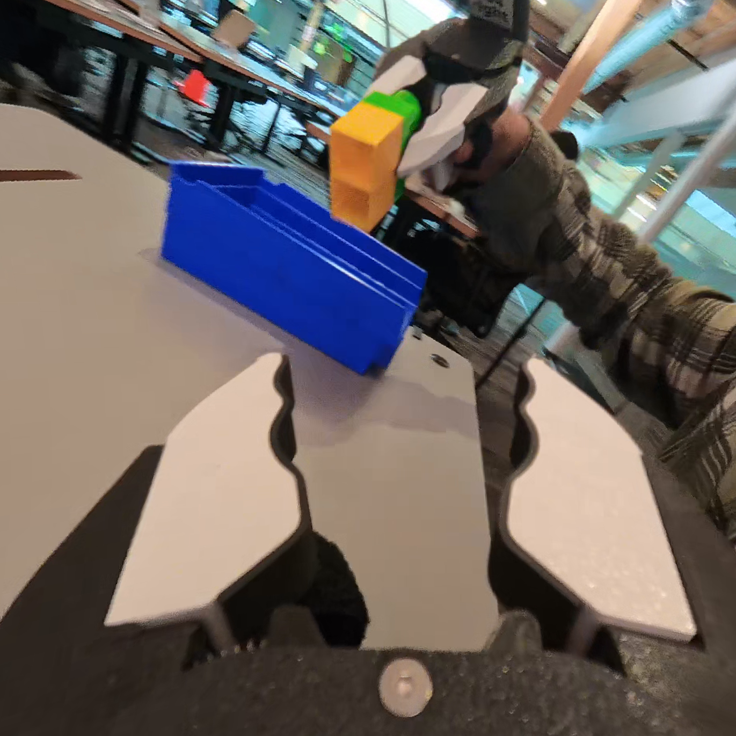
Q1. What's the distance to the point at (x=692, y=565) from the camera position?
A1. around 6 centimetres

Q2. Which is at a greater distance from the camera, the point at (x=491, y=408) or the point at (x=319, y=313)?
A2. the point at (x=491, y=408)

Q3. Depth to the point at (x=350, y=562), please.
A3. around 29 centimetres

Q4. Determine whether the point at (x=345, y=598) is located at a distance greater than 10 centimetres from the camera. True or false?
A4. true

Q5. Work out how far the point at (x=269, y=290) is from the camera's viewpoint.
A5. around 49 centimetres

